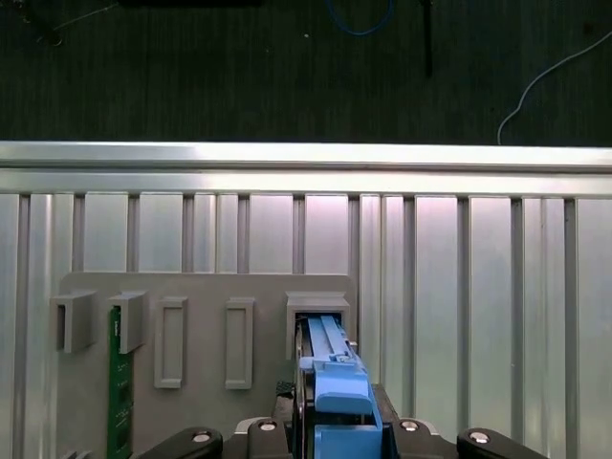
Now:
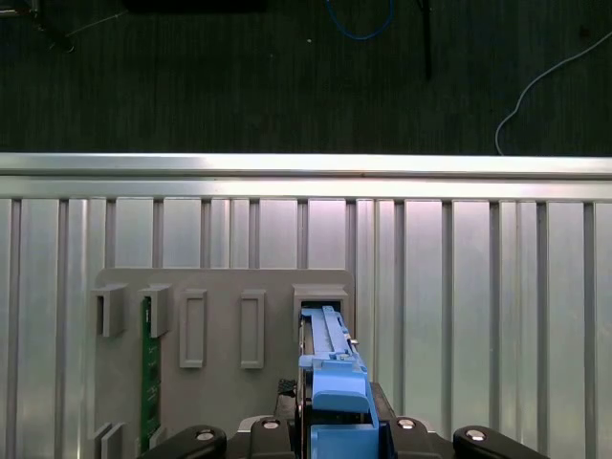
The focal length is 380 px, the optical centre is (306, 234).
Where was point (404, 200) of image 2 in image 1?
[414, 196]
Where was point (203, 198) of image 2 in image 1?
[185, 193]
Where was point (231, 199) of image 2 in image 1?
[218, 194]
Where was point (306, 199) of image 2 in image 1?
[303, 194]
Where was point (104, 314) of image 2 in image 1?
[67, 326]
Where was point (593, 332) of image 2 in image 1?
out of view
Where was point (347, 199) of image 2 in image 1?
[350, 194]
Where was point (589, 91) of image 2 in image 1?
[593, 89]
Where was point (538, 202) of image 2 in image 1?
[566, 198]
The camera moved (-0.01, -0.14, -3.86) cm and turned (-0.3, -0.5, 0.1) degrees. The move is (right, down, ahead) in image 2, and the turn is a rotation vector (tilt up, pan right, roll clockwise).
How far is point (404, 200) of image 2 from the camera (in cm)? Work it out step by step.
In image 1: (414, 196)
Lens distortion: small
Without the rotation = (414, 196) rotated by (0.3, 0.5, -0.1) degrees = (418, 194)
Shift in x = 418 - 404 = 14 px
Pixels from centre = 418 - 306 = 112 px
Depth = (focal length * move right - pixels from centre * move ahead) / shift = (380 * (-0.01) - 112 * (-3.86)) / 14 = (-3.8 - (-432.32)) / 14 = 428.52 / 14 = 30.6 cm
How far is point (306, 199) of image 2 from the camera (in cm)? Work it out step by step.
In image 1: (303, 194)
Lens distortion: small
Without the rotation = (303, 194) rotated by (0.3, 0.5, -0.1) degrees = (306, 192)
Shift in y = 192 - 199 = -7 px, too small to triangulate
Estimated depth ≈ 31.2 cm
